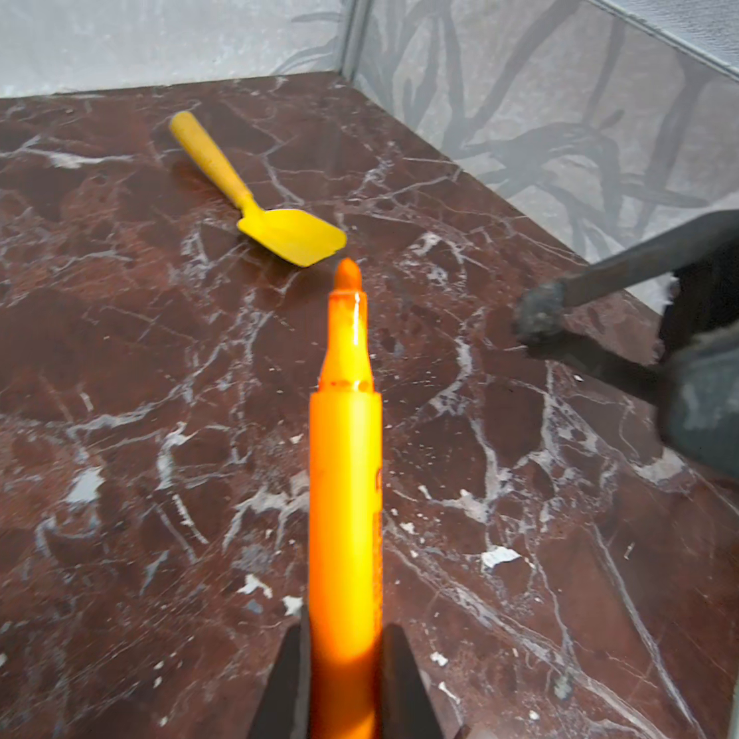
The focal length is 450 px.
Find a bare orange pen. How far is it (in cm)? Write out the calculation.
Position in the image: (344, 546)
Edges: (309, 527), (380, 528)
Span in pixels = sqrt((380 - 309)**2 + (528 - 527)**2) = 71 px
True span ~ 1.3 cm
Distance = focal length * true span / span in pixels = 450 * 1.3 / 71 = 8.2 cm
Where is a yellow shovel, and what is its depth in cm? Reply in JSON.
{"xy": [305, 239], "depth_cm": 38.8}
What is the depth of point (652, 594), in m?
0.296
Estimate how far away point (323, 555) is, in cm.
8.3
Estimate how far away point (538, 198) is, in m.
0.623
